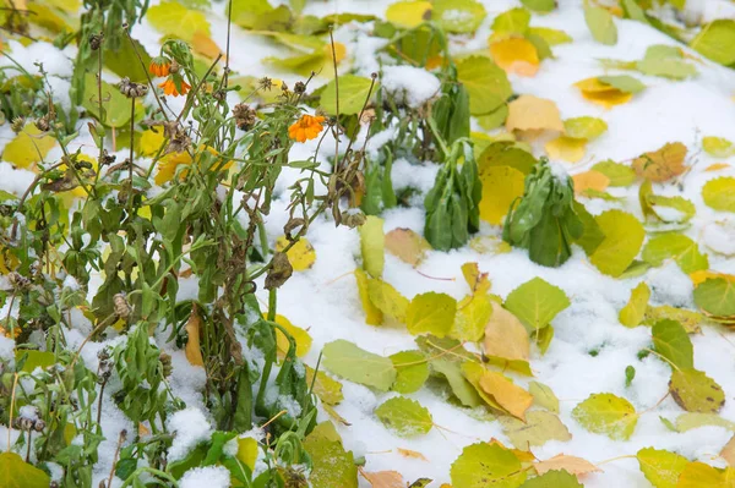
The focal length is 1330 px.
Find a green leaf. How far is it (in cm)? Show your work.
Position in the image: (359, 365)
Edges: (322, 350), (395, 379)
Apparent size = sqrt((395 - 322)^2 + (379 - 350)^2) = 79 px
True size: about 6.1 cm
Depth = focal length * true size / apparent size = 1330 * 6.1 / 79 = 102.7 cm
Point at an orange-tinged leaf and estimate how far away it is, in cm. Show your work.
Position in the image: (566, 465)
Edges: (535, 464), (602, 470)
Apparent size = sqrt((602 - 535)^2 + (470 - 464)^2) = 67 px
True size: about 4.9 cm
Depth = focal length * true size / apparent size = 1330 * 4.9 / 67 = 97.3 cm
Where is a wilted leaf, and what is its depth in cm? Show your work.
Position in the image: (606, 416)
Edges: (575, 407), (637, 422)
Apparent size = sqrt((637 - 575)^2 + (422 - 407)^2) = 64 px
True size: about 5.0 cm
Depth = focal length * true size / apparent size = 1330 * 5.0 / 64 = 103.9 cm
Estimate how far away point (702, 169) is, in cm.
134.1
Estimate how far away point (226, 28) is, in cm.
145.1
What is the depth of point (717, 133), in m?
1.383
